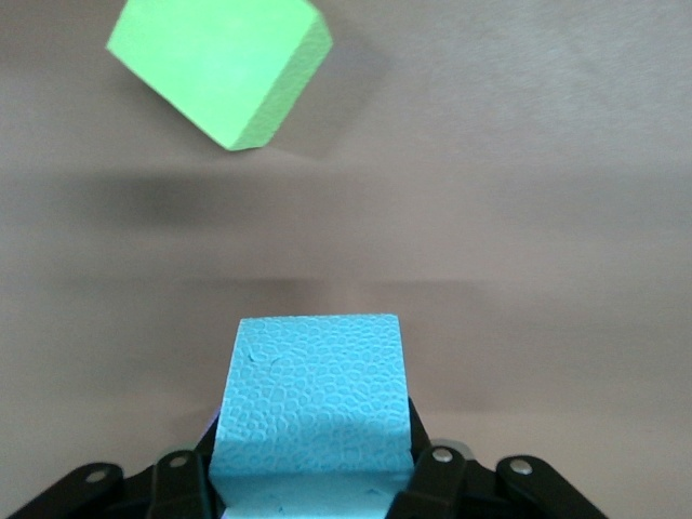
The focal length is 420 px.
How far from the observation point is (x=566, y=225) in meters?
0.224

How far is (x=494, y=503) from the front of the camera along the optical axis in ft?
0.332

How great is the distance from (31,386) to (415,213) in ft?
0.905

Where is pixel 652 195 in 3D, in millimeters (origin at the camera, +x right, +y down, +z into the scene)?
(158, -34, 216)

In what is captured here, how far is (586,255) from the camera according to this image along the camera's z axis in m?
0.228

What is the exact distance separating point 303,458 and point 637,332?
222 mm

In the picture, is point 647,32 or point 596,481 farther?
point 596,481

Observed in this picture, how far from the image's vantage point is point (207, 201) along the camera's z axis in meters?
0.232

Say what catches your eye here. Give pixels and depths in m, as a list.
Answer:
- light blue block (313,406): 0.121 m

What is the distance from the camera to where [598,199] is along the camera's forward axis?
0.219 metres

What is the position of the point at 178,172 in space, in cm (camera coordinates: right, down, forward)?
(-9.3, -4.9, 22.8)

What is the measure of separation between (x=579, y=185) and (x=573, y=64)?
59 mm

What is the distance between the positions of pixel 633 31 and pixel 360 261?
0.563 feet

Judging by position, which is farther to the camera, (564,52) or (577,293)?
(577,293)

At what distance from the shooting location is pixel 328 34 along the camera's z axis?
0.186 m

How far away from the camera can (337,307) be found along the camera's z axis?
24.7 cm

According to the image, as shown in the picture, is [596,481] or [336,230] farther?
[596,481]

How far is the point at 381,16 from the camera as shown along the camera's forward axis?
7.88 inches
